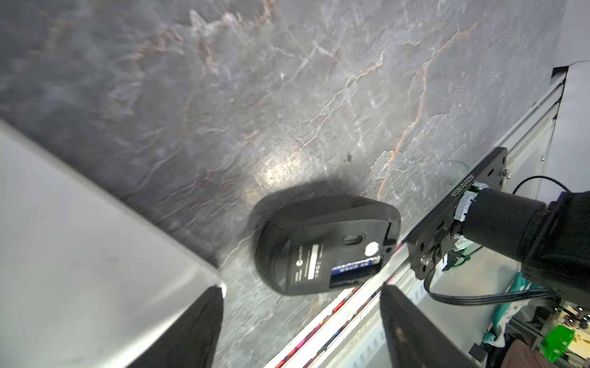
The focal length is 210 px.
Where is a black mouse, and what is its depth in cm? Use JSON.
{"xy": [326, 245], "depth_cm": 11.5}
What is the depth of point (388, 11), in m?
0.13
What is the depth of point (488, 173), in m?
0.26
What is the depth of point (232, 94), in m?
0.10
